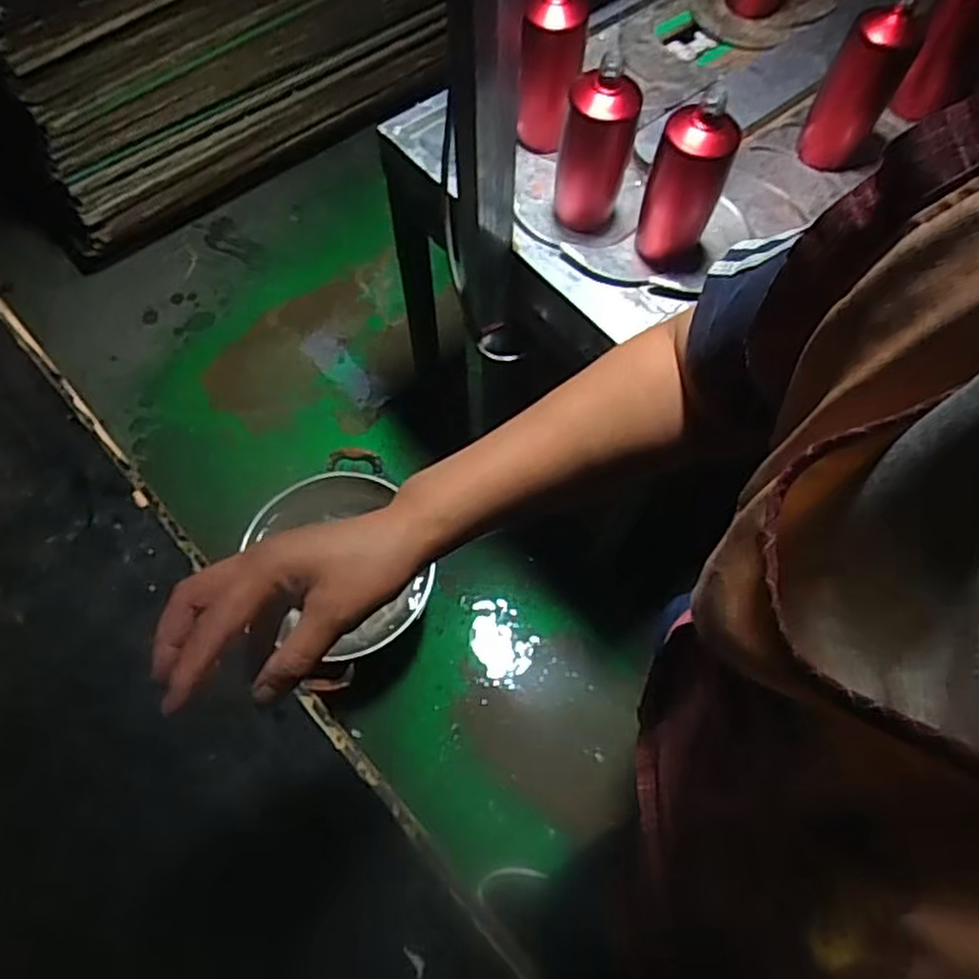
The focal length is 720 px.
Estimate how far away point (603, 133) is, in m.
0.804
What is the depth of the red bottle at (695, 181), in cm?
81.3
